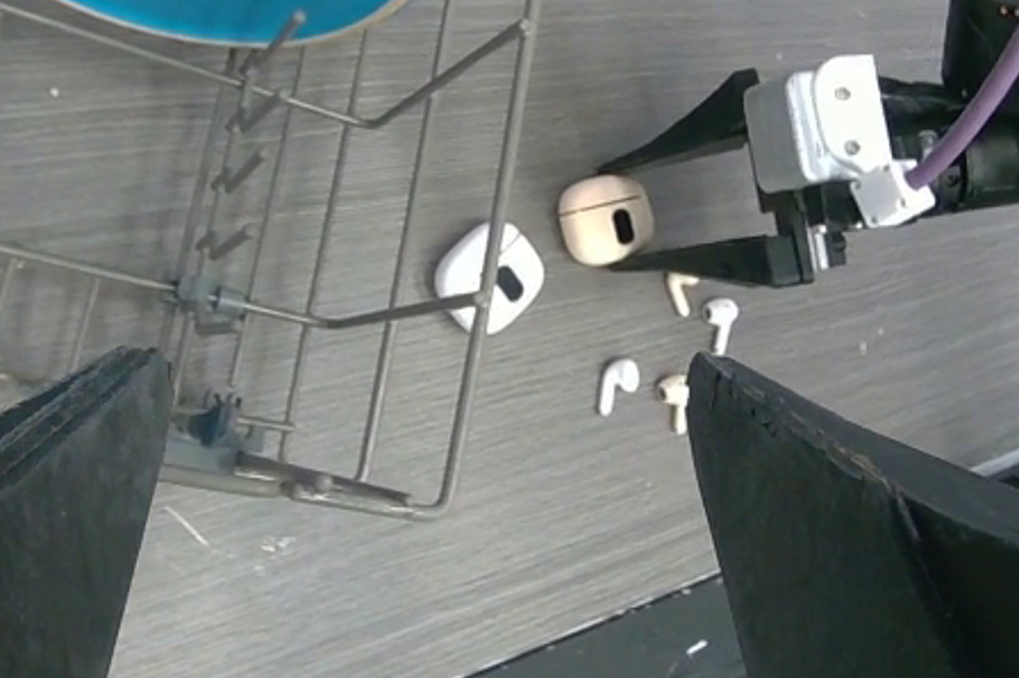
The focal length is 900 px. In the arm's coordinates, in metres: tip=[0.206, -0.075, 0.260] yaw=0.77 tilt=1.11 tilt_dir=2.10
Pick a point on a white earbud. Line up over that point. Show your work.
White earbud: pixel (622, 374)
Spot straight below the gripper: (164, 386)
Offset right in the image ≈ 0.228 m
Offset up in the image ≈ 0.008 m
Image right, in the arm's axes = (cos(yaw), sin(yaw)) = (cos(0.77), sin(0.77)) = (0.718, 0.696)
Image up, in the arm's axes = (-sin(yaw), cos(yaw)) = (-0.696, 0.718)
Move = offset right × image right + offset up × image up = 0.228 × (0.718, 0.696) + 0.008 × (-0.696, 0.718) = (0.158, 0.164) m
Goal = tip + move = (0.206, -0.075) + (0.158, 0.164) = (0.364, 0.089) m
Length of the move = √(0.158² + 0.164²) = 0.228 m
Already lined up (within 0.02 m)? 0.228 ≥ 0.02, so no
